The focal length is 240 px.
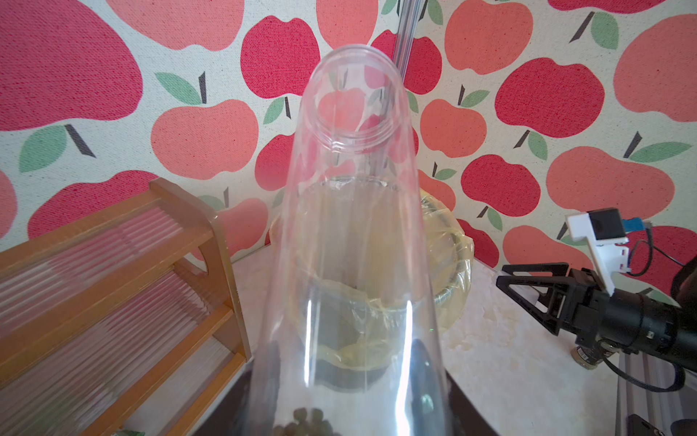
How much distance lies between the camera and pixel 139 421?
344 mm

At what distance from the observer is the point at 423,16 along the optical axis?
0.640m

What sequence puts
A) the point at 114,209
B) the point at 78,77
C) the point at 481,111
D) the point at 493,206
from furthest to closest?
1. the point at 493,206
2. the point at 481,111
3. the point at 78,77
4. the point at 114,209

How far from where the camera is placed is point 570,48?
472 millimetres

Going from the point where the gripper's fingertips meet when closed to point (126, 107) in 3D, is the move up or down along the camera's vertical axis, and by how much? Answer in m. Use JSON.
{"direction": "up", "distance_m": 0.192}

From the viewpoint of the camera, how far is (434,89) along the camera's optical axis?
0.679m

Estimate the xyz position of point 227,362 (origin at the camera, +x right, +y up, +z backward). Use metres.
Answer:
(-0.198, -0.237, -0.416)

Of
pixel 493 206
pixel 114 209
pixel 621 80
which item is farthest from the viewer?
pixel 493 206

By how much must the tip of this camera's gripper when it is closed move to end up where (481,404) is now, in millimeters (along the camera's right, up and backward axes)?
(236, -257, -323)

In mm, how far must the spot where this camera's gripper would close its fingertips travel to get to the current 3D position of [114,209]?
286

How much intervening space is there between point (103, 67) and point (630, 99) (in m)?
0.840

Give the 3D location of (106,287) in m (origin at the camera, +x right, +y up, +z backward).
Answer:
(-0.181, -0.053, -0.186)

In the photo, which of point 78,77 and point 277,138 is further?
point 277,138

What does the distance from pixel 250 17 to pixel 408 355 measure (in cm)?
52.0

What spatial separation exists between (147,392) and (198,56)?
1.396ft

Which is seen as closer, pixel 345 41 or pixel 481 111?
pixel 345 41

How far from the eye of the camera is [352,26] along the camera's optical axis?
569 millimetres

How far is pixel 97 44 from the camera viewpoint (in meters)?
0.300

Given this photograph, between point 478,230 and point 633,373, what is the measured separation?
0.394 m

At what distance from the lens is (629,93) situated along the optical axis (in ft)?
1.444

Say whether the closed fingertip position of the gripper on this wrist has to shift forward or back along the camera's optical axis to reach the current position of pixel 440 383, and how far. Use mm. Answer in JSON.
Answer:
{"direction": "back", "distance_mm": 25}

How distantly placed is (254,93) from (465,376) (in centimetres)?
63.8

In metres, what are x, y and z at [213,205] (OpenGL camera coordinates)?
(-0.272, 0.016, -0.508)

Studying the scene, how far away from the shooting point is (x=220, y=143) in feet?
1.527

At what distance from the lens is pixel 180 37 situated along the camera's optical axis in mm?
357

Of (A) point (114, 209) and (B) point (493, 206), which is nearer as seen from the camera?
(A) point (114, 209)

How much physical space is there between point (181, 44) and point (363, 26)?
41.2 centimetres
